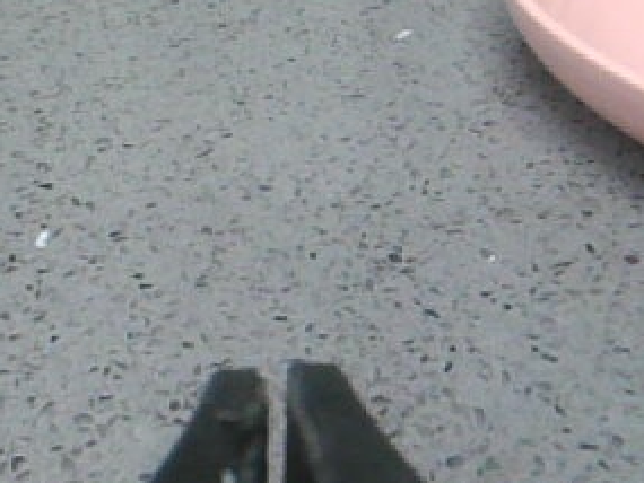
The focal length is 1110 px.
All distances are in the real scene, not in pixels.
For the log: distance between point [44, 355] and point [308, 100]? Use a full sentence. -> As the crow flies, point [44, 355] to point [308, 100] is 102 millimeters.
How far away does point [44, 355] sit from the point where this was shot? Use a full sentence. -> Point [44, 355] is at a depth of 192 millimeters.
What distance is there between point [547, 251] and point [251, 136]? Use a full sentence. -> Taking depth into account, point [547, 251] and point [251, 136] are 72 millimeters apart.
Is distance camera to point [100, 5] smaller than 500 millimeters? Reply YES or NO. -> YES
